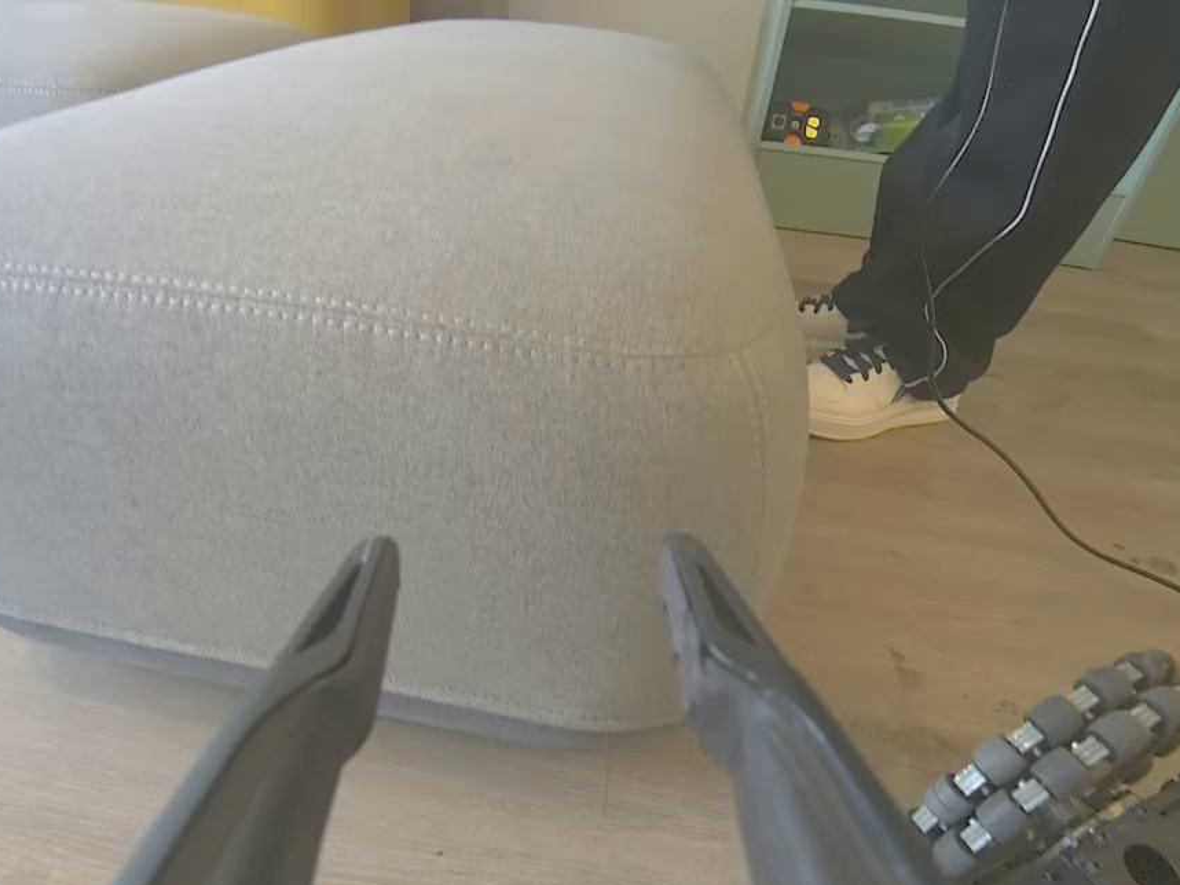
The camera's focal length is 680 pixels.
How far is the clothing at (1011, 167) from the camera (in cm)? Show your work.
Real span ≈ 20.4 cm
Endpoints: (921, 121), (1096, 210)
Span in the image = √((1096 − 921)² + (210 − 121)²) = 196 px
Distance from the camera = focal length × real span ÷ span in the image = 680 × 20.4 ÷ 196 = 70.8 cm
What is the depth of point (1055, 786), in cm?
31.6
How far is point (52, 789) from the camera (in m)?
0.45
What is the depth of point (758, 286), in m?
0.34
